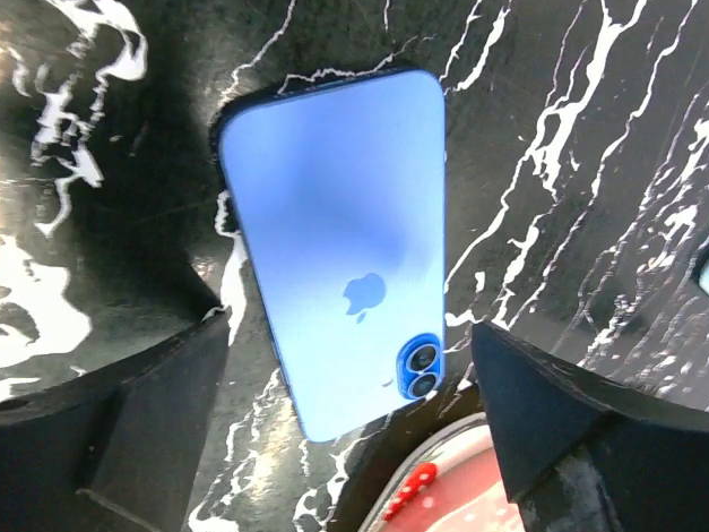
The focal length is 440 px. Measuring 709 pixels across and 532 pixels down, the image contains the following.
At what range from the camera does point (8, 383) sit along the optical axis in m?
0.130

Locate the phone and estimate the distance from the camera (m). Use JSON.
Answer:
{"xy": [340, 246], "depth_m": 0.147}

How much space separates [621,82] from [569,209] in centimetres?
5.5

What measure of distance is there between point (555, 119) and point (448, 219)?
0.056 meters

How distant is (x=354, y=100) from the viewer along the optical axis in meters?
0.126

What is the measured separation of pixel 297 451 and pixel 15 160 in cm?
15.8

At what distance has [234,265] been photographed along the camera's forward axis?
0.142 meters

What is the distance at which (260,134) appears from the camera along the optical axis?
0.392 ft

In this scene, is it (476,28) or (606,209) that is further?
(606,209)

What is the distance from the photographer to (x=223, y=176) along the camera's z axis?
0.416 ft

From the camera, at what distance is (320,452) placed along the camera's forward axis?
0.689 feet

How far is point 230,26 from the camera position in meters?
0.110

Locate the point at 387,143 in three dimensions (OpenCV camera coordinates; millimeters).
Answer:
(10, -38, 137)

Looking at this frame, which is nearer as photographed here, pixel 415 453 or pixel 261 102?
pixel 261 102

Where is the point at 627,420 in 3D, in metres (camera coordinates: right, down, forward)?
(0.042, 0.024, 0.067)

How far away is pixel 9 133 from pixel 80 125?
1.5cm

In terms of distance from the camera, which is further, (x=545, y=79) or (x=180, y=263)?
(x=545, y=79)

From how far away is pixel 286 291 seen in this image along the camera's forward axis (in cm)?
14.8
